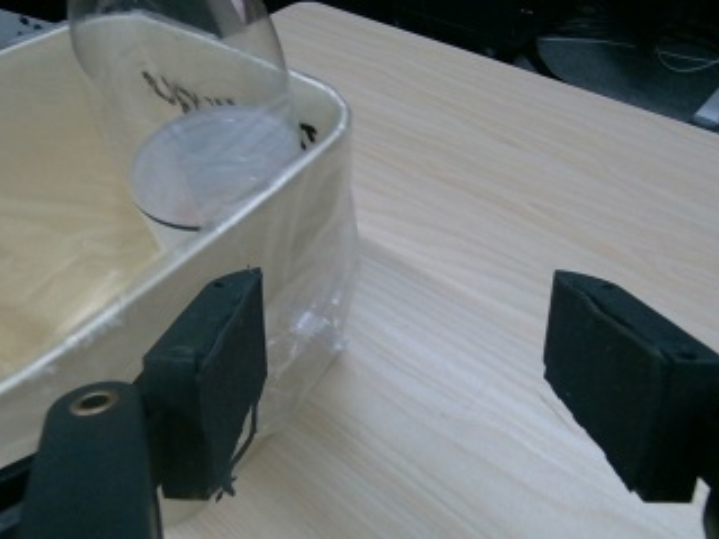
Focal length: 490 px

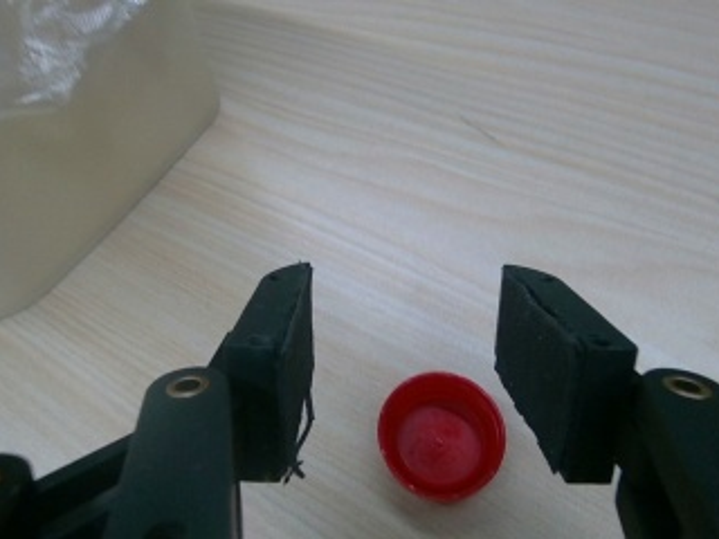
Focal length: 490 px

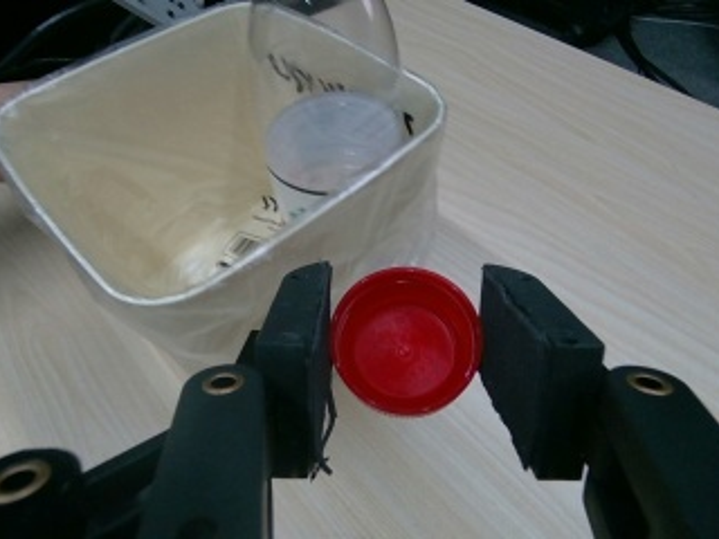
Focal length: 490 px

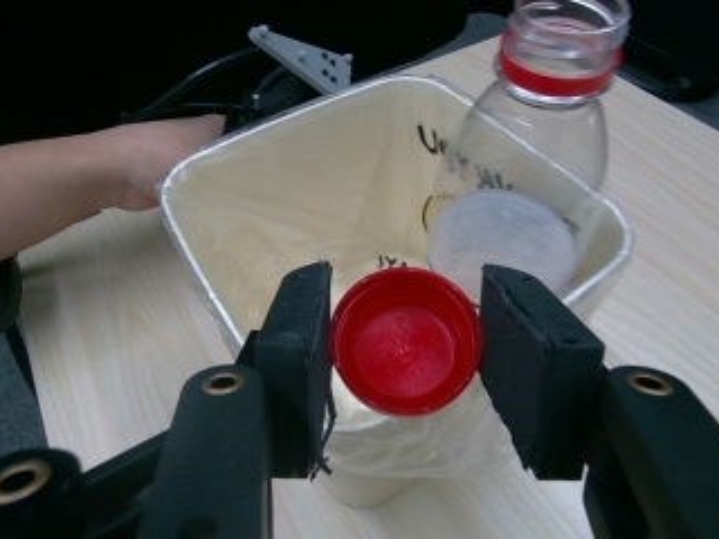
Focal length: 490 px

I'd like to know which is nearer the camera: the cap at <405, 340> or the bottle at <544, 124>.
The cap
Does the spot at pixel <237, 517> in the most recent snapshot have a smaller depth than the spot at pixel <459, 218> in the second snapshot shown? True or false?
True
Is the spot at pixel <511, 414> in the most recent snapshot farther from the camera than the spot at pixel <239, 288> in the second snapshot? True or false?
False
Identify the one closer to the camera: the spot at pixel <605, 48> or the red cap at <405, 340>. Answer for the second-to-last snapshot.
The red cap at <405, 340>
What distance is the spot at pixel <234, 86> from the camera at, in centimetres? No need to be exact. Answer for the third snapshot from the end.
23 centimetres
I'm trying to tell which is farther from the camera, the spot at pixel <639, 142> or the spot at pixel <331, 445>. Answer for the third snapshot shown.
The spot at pixel <639, 142>
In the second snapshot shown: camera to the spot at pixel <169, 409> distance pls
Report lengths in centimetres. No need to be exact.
6 centimetres
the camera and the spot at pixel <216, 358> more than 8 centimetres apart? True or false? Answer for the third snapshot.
True
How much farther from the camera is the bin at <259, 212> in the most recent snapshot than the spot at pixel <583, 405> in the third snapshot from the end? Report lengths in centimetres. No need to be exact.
20 centimetres
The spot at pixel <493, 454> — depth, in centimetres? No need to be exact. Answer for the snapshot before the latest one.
26 centimetres
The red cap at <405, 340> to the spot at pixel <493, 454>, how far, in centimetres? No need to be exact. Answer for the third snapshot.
19 centimetres
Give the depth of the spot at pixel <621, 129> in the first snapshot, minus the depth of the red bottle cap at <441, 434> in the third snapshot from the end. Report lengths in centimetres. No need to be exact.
26 centimetres
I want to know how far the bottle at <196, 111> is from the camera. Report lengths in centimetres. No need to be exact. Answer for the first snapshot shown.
13 centimetres
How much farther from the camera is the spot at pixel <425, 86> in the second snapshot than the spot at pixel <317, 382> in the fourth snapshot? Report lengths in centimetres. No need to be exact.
14 centimetres
